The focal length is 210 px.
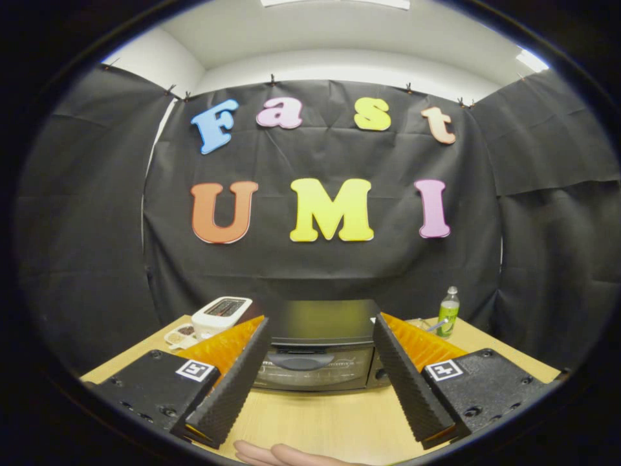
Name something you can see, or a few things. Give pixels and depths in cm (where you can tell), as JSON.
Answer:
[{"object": "table", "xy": [326, 421]}, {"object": "toaster oven", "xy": [319, 353], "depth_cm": 29.7}, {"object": "booth wall", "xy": [99, 226]}, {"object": "bottle", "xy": [448, 312], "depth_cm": 49.4}]

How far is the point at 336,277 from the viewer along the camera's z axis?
0.86m

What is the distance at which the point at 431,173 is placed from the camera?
95.3 centimetres

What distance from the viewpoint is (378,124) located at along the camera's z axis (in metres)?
1.03

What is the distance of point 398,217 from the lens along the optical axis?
919mm

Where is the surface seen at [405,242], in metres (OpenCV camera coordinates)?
(0.422, 0.046, 0.882)

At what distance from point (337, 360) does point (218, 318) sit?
12.66 inches

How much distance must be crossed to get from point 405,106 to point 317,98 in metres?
0.58

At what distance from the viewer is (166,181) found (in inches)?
35.76

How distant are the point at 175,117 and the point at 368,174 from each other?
4.357ft

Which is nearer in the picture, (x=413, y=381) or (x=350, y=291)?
(x=413, y=381)

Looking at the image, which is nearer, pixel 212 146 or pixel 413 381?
pixel 413 381

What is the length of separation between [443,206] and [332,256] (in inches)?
24.84

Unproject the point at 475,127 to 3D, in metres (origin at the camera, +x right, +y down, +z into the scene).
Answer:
(1.177, -0.912, 0.998)

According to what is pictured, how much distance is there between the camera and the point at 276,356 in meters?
0.30

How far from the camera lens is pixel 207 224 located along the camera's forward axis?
2.928 ft

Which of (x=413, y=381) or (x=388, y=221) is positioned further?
(x=388, y=221)

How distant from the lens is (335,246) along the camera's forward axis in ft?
2.95
